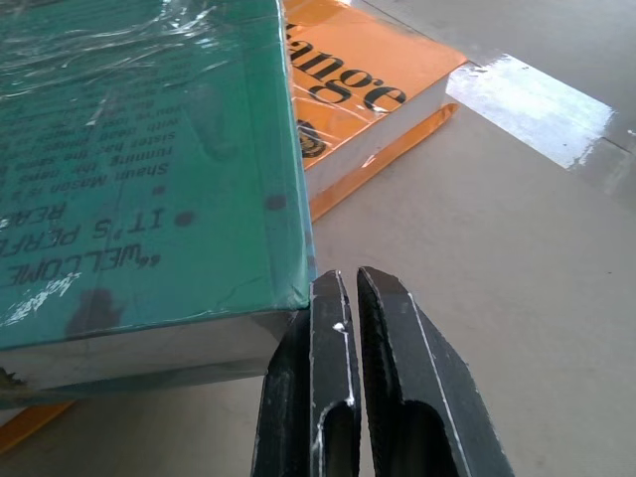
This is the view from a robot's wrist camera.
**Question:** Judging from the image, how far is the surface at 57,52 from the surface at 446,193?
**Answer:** 16.2 cm.

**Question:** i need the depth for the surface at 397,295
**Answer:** 7.9 cm.

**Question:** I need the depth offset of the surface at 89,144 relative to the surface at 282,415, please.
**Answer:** 4.9 cm.

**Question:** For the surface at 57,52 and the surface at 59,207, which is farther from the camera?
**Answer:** The surface at 57,52.

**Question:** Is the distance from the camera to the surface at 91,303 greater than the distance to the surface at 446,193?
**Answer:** No.

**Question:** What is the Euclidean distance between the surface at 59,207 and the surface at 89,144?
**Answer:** 2.3 cm.

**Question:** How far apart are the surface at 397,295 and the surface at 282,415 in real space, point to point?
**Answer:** 3.3 cm.

